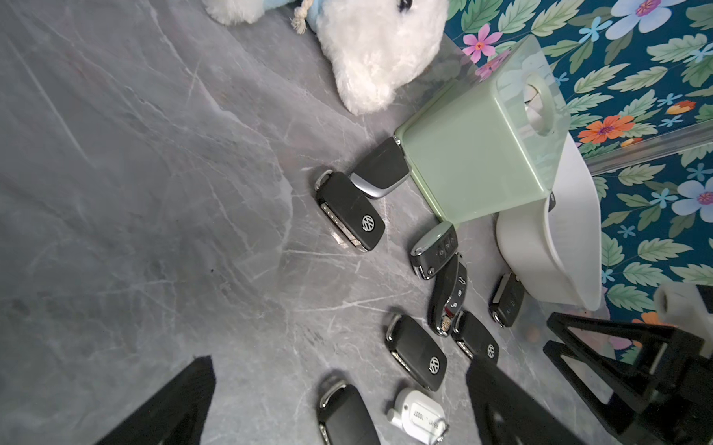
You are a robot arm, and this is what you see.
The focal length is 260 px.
<question>Under 0.1 meters from the camera, the spot at pixel <582, 395>? Write 1 for yes and 0 for no.</question>
<answer>0</answer>
<question>Under 0.086 meters from the camera, the spot at pixel <630, 325>? Write 1 for yes and 0 for no.</question>
<answer>0</answer>
<question>Under 0.075 meters from the camera, the spot at pixel <56, 394>? Write 1 for yes and 0 for no.</question>
<answer>0</answer>
<question>Under 0.3 meters from the camera, the spot at pixel <513, 157>? Write 1 for yes and 0 for no.</question>
<answer>1</answer>
